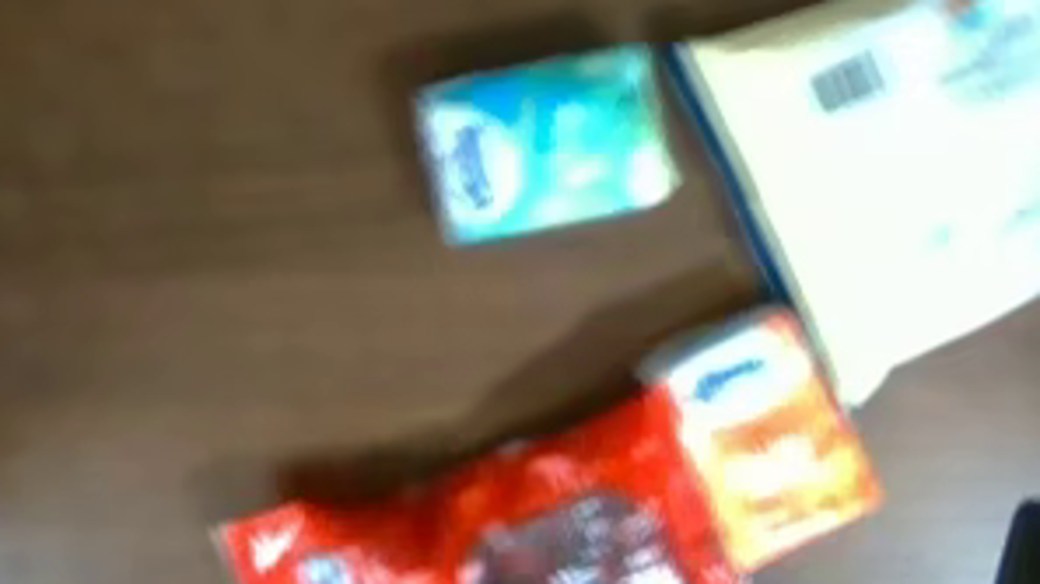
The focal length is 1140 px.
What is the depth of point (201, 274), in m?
0.399
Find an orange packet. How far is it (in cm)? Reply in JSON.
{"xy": [768, 435], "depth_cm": 37.5}
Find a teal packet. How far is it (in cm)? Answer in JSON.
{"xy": [541, 131], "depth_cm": 35.4}
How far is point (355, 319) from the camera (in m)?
0.400
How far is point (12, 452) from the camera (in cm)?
40.2
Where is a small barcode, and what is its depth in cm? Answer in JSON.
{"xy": [845, 82], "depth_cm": 36.8}
